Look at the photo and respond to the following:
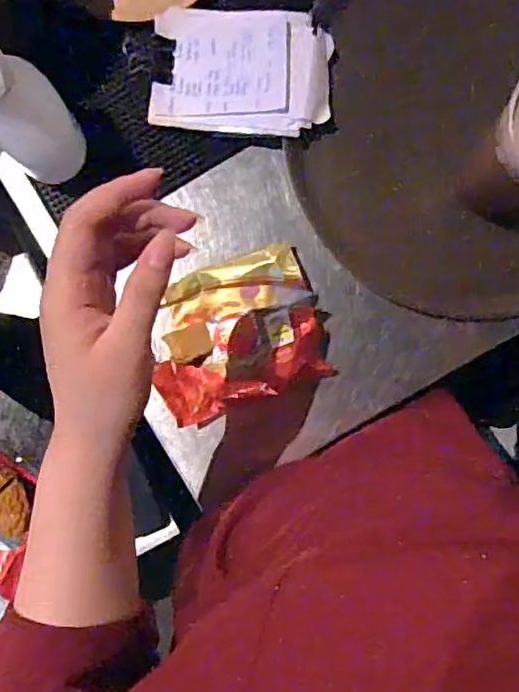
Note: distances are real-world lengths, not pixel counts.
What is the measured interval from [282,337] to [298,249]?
0.086 meters

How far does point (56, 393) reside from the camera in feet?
1.043

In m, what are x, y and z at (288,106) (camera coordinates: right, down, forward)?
(0.025, -0.208, 0.546)

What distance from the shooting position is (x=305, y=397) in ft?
1.904

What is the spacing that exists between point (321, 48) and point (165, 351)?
30.1 cm

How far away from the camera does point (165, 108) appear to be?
0.558m

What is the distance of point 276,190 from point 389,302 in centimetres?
15.1

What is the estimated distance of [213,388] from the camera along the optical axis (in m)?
0.578

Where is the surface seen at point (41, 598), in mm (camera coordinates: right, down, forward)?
(-123, 142, 335)

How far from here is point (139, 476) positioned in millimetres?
578

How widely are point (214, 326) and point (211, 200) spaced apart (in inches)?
4.81

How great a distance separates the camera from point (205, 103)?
1.823 feet

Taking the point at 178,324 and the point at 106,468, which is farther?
the point at 178,324

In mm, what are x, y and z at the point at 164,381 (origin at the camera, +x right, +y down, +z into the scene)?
(-89, 33, 568)

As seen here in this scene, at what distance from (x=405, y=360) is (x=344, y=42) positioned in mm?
298

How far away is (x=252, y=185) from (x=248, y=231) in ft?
0.139

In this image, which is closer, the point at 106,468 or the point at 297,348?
the point at 106,468

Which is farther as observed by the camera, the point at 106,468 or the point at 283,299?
the point at 283,299

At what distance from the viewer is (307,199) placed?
1.899 feet

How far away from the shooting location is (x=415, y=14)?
1.939 feet

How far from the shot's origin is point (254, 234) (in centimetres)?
59.2
